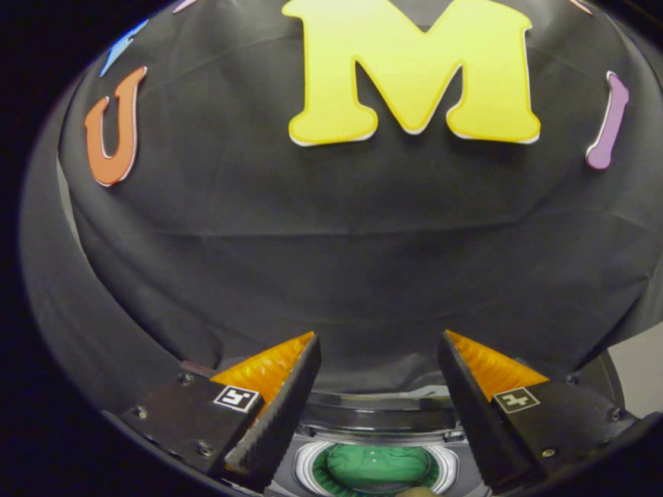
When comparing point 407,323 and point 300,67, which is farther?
point 407,323

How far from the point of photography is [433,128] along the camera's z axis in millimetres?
278

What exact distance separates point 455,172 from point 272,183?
0.285 meters

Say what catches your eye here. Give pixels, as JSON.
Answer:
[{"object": "washing machine", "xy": [379, 422]}]

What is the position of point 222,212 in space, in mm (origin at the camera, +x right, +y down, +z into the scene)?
(-209, -73, 426)

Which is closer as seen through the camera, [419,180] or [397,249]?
[419,180]

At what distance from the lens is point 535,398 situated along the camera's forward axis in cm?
4.9

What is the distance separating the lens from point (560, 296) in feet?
1.554

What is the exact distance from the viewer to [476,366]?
0.311ft

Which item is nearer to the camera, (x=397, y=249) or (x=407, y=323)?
(x=397, y=249)

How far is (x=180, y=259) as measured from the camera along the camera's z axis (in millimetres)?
535

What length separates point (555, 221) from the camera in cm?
34.6

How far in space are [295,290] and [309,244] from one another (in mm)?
155

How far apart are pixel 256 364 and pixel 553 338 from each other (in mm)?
1043

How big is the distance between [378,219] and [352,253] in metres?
0.093

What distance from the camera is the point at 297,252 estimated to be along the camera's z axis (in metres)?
0.464

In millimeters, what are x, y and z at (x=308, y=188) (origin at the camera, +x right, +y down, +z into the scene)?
(-38, -106, 372)

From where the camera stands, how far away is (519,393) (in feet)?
0.184
